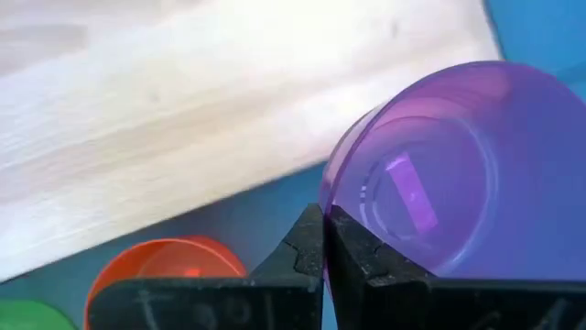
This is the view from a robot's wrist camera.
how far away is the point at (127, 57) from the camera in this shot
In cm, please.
~20 centimetres.
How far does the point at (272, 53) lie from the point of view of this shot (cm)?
~20 centimetres.
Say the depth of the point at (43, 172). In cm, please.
~20 centimetres.
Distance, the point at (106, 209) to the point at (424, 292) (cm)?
~22 centimetres.
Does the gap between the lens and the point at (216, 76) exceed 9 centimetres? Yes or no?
Yes.
